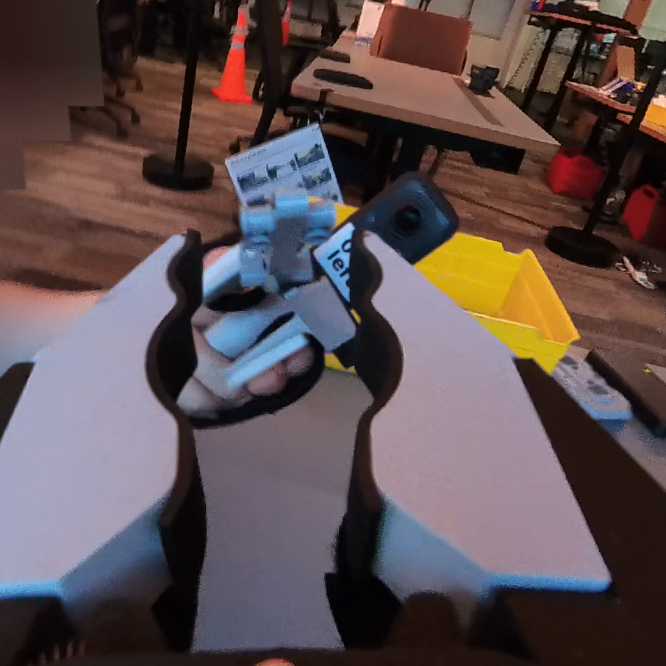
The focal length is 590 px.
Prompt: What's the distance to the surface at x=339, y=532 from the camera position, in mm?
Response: Roughly 427 mm.

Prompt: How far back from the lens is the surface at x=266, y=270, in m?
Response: Roughly 0.174 m.

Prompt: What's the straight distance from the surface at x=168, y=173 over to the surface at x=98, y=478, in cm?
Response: Roughly 303.7 cm.

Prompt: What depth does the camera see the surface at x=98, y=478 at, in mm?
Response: Roughly 74 mm.

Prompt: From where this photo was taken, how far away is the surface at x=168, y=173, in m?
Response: Roughly 2.874 m.

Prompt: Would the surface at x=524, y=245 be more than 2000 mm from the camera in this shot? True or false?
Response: True.

